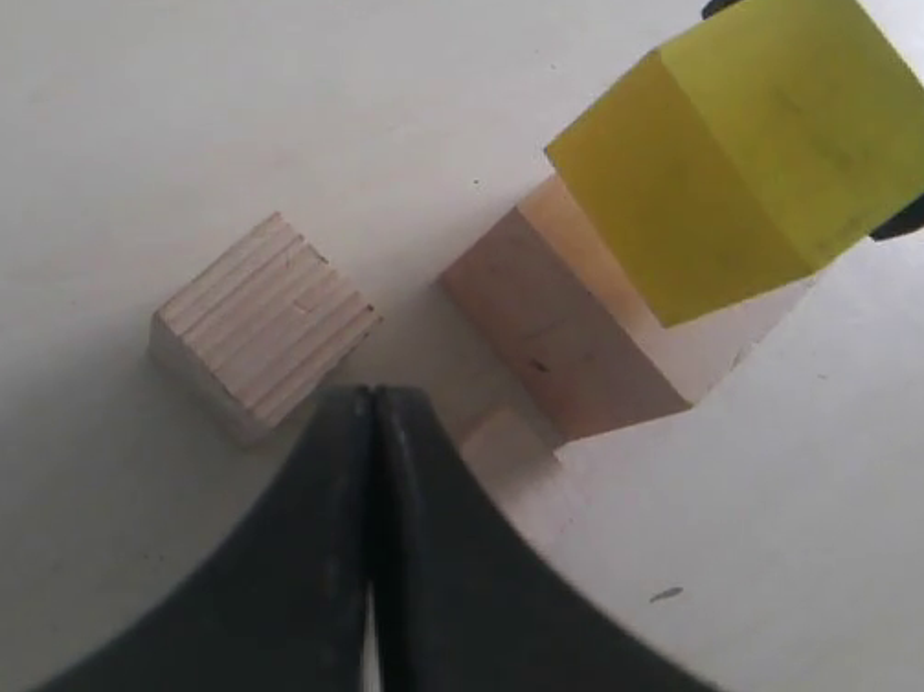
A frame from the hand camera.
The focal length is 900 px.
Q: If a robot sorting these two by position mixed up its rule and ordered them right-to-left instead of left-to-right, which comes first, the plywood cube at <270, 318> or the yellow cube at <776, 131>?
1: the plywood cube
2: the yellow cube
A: 2
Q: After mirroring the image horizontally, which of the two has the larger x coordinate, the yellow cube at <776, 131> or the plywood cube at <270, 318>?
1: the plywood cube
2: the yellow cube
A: 1
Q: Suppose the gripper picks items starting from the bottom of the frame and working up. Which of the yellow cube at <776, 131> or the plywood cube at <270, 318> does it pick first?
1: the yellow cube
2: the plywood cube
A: 2
